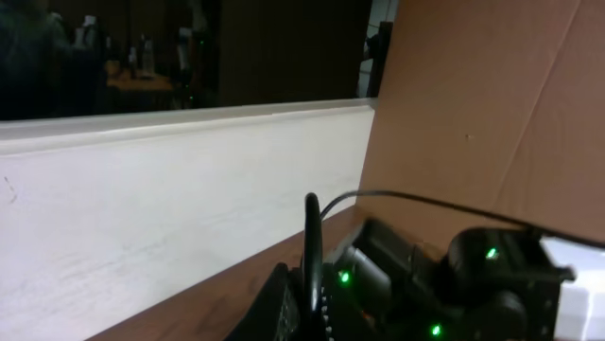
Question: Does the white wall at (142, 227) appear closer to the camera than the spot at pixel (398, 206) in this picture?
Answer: Yes

